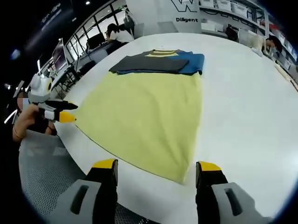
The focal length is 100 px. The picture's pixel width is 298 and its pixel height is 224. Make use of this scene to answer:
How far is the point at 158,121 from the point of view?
17.1 cm

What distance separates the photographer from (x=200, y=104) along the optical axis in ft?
0.564

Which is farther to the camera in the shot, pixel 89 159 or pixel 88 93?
pixel 88 93

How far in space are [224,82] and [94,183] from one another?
29.9cm

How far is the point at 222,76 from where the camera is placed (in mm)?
207

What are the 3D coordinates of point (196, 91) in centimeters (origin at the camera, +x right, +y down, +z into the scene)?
(9.0, -5.2, 19.1)

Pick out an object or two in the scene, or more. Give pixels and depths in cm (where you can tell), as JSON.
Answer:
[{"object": "grey mesh chair", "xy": [46, 172]}, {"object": "garment", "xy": [158, 63], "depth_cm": 28.8}, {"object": "template", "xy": [144, 112], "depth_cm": 19.0}, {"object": "round white table", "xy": [247, 107]}]

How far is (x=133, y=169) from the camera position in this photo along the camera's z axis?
0.436 feet

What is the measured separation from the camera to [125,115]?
197mm

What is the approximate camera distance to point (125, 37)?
139.6 centimetres

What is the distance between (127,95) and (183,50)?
1.055 ft

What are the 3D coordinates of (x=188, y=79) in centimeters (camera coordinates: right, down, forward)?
(8.3, -9.1, 21.9)

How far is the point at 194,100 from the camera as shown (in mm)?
180

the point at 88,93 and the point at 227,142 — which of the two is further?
the point at 88,93

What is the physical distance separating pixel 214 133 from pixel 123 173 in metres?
0.157

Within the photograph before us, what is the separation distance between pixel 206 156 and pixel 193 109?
87 millimetres

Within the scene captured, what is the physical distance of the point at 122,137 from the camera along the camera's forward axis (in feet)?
0.552

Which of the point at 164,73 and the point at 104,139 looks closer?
the point at 104,139
